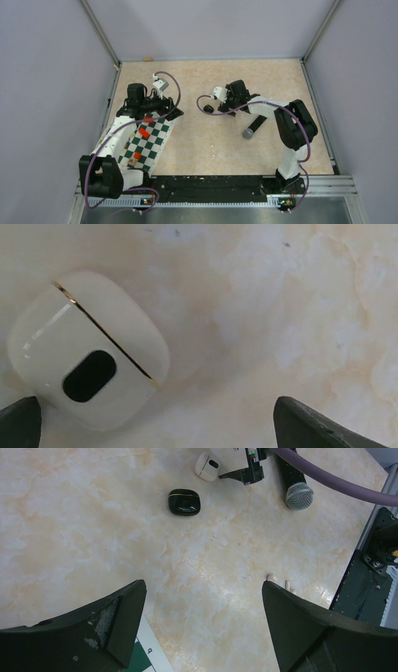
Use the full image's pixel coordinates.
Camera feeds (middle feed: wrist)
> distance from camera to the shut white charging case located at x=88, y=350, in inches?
Maybe 5.3 in.
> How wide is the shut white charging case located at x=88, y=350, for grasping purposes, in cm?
Close to 5.3 cm.
